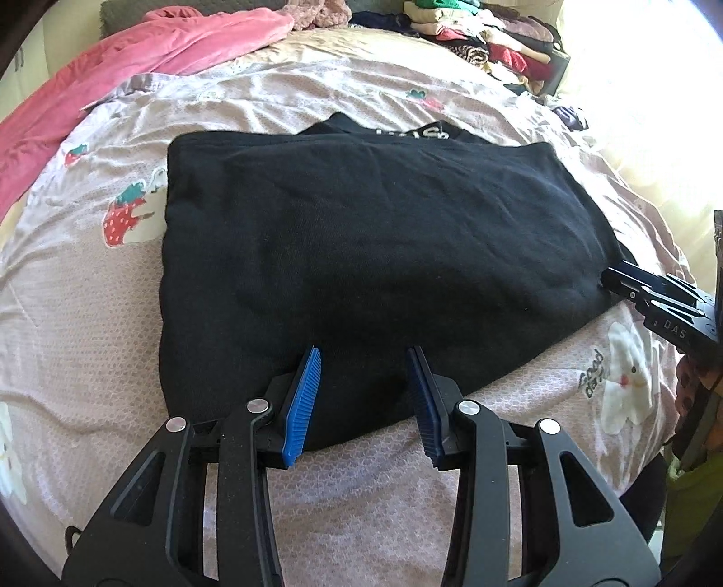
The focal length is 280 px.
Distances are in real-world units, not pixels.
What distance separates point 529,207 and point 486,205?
49 millimetres

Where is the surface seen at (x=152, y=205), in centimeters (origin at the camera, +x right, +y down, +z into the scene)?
(-16.6, -6.6, 16.9)

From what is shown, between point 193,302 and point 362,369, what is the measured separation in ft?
0.268

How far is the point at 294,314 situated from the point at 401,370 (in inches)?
2.15

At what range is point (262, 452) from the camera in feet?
0.203

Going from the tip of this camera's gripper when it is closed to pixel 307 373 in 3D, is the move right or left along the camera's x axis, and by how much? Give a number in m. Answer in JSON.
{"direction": "left", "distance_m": 0.019}

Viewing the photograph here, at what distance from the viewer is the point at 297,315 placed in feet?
0.396

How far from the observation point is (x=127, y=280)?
136 millimetres

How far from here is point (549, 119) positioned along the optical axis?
457mm

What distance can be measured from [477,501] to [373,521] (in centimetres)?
8.5

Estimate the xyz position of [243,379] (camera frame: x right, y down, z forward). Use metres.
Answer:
(-0.048, 0.037, 0.101)

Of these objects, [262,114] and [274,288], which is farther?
[262,114]

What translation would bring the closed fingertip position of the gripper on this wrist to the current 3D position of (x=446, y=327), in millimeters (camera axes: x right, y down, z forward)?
(43, -16, 2)

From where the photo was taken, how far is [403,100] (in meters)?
0.325

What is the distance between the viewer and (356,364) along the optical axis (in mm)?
120

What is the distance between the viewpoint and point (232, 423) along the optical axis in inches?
2.59

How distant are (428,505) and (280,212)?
17.2 centimetres

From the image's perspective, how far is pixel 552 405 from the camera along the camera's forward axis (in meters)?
0.131

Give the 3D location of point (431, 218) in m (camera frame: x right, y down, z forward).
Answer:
(0.043, -0.043, 0.165)

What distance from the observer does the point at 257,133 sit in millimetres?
182

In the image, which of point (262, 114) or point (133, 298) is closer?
point (133, 298)

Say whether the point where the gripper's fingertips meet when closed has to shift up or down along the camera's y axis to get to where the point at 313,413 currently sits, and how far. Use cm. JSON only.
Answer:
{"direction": "down", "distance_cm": 1.9}

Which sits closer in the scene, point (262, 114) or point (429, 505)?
point (429, 505)

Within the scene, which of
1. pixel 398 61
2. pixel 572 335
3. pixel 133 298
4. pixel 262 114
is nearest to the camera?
pixel 133 298

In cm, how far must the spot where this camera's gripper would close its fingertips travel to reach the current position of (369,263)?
4.8

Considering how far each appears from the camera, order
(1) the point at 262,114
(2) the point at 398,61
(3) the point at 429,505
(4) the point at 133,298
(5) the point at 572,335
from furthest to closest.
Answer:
(2) the point at 398,61 > (1) the point at 262,114 > (5) the point at 572,335 > (4) the point at 133,298 > (3) the point at 429,505

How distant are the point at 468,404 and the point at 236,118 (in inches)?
12.69
